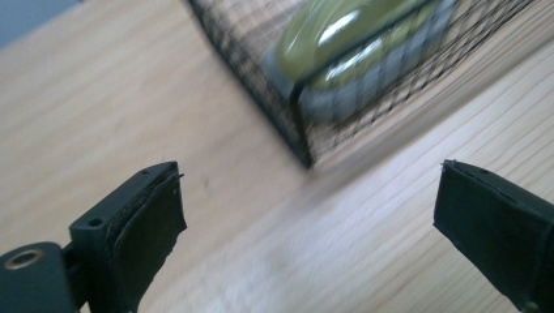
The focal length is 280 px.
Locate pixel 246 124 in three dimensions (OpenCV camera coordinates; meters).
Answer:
(-0.022, -0.023, 0.206)

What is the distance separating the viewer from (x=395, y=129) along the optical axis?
181mm

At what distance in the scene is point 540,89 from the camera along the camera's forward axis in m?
0.172

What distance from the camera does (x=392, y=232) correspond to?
15.5 centimetres

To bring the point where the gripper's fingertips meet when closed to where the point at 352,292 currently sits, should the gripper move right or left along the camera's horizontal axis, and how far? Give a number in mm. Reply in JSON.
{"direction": "right", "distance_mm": 29}

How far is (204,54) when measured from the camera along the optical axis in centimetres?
24.8

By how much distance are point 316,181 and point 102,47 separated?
0.861ft

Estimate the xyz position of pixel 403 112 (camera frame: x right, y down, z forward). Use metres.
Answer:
(0.082, -0.029, 0.185)

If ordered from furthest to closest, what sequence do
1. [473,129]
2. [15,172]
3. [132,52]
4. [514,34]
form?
[132,52]
[15,172]
[514,34]
[473,129]

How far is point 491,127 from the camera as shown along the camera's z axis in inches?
6.63

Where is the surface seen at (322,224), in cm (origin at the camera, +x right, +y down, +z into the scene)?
(2.6, 4.0, 16.4)

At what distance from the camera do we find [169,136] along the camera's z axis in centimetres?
21.6

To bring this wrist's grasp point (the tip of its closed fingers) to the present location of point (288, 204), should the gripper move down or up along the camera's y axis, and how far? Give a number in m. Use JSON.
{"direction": "down", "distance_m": 0.022}

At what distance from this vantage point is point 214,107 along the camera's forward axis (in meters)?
0.219

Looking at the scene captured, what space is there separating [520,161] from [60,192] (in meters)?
0.307

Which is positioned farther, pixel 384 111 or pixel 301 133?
pixel 384 111

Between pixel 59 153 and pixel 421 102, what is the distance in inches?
11.06

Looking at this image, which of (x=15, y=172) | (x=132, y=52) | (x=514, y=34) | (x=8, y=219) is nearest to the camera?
(x=514, y=34)

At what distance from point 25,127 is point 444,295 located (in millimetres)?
348

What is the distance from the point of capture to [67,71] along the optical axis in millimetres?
281

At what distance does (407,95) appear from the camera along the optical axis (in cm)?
18.9

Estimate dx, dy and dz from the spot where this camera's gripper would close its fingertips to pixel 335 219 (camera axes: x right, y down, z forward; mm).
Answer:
(24, 29, 51)

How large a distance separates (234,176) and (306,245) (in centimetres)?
6.5

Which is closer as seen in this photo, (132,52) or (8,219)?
(8,219)

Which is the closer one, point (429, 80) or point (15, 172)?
point (429, 80)

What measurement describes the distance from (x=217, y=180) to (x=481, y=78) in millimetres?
186

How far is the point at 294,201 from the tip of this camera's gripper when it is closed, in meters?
0.064
